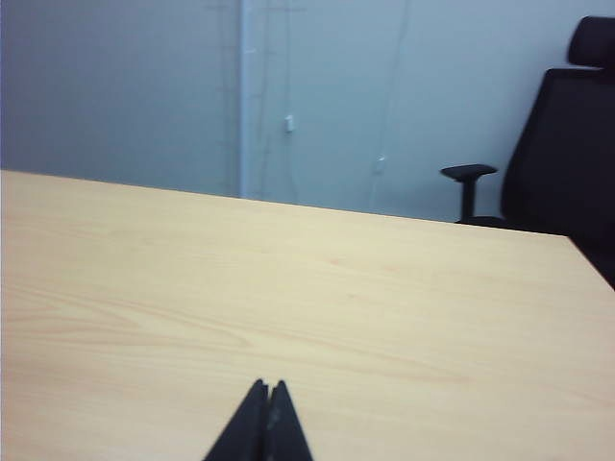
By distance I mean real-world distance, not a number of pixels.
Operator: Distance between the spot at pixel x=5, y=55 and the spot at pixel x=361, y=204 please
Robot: 185.7 cm
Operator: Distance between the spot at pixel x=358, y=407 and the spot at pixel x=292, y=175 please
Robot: 177.7 cm
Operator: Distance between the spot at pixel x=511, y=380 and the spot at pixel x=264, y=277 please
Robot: 27.8 cm
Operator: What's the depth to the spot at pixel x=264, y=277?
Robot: 51.9 cm
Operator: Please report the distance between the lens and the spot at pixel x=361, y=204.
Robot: 205.3 cm
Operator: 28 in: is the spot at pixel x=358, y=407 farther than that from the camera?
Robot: no
